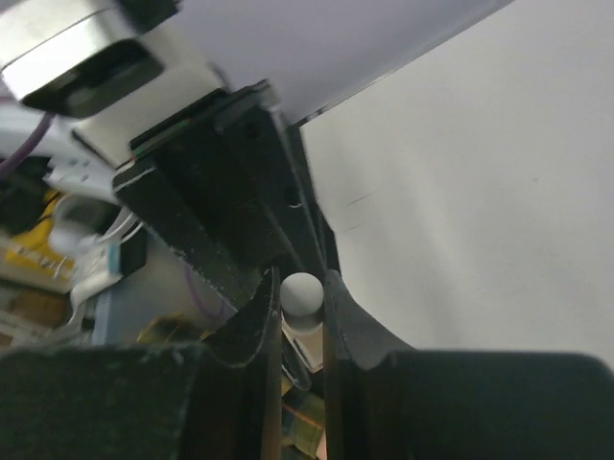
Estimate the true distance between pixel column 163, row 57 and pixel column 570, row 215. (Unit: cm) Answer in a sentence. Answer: Taking depth into account, pixel column 163, row 57 and pixel column 570, row 215 are 42.1 cm apart.
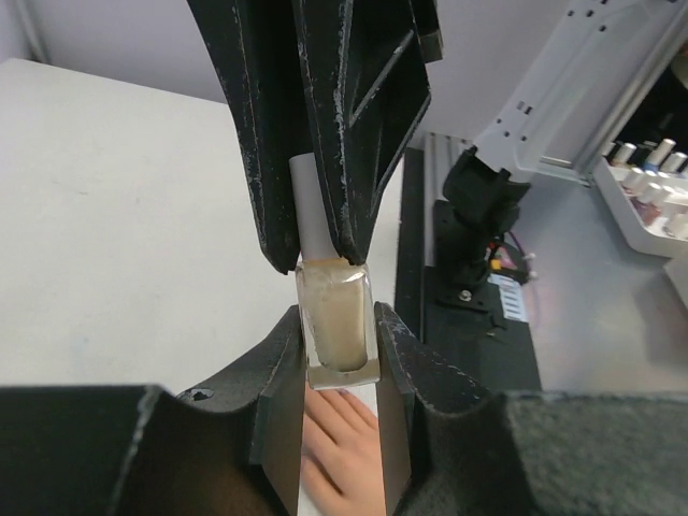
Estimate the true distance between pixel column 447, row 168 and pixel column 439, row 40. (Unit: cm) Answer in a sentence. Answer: Taking depth into account, pixel column 447, row 168 and pixel column 439, row 40 are 58.5 cm apart.
